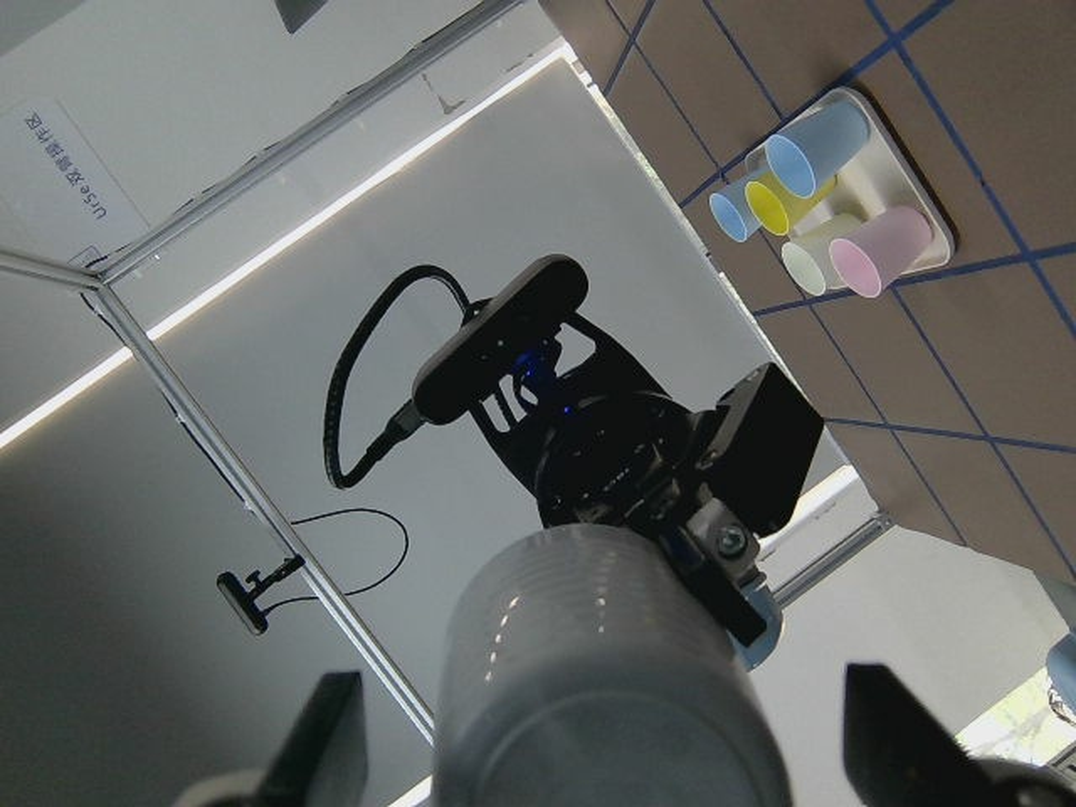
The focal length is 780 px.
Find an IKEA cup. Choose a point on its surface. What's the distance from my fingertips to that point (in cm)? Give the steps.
Where the fingertips would meet: at (599, 687), depth ≈ 16.0 cm
IKEA cup: at (770, 202), depth ≈ 91.9 cm
Forward = object depth - fingertip depth = 91.9 - 16.0 = 75.9 cm
Right of the fingertips ≈ 25.9 cm
Down from the fingertips ≈ -29.8 cm
Distance = √(forward² + right² + down²) = √(75.9² + 25.9² + (-29.8)²) = 85.6 cm
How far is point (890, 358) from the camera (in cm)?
109.1
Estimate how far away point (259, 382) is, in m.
2.306
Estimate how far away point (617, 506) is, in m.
0.280
